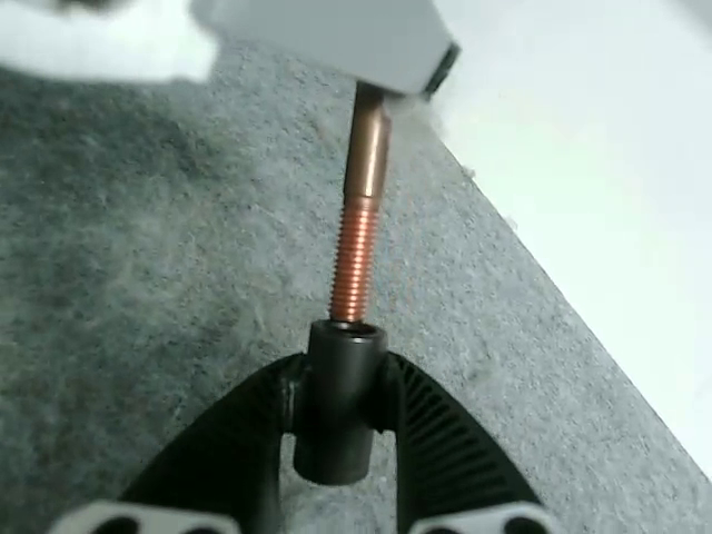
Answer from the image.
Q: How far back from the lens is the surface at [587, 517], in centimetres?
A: 27.9 cm.
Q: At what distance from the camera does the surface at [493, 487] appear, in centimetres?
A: 8.3 cm.
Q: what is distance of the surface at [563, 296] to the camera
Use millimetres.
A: 438 mm.
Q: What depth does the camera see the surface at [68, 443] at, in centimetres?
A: 15.0 cm.
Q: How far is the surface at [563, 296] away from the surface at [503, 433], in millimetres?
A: 198 mm.
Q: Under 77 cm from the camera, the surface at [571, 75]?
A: Yes.
